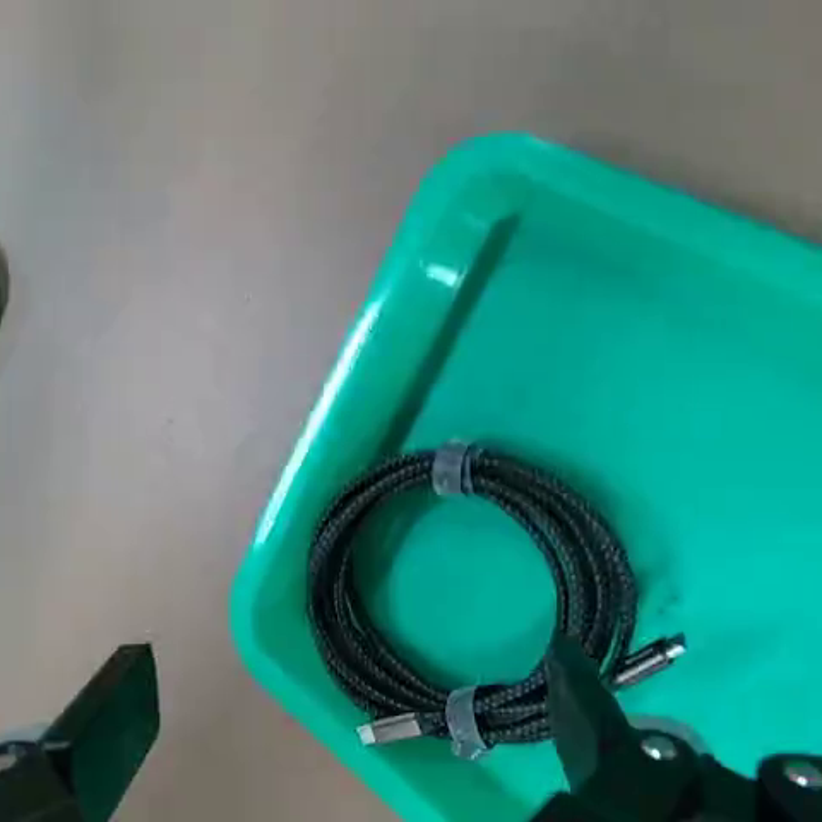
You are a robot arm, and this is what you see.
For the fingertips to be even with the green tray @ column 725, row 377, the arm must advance 3.8 in.
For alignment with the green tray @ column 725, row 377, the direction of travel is right.
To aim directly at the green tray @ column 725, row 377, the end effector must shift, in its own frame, up.
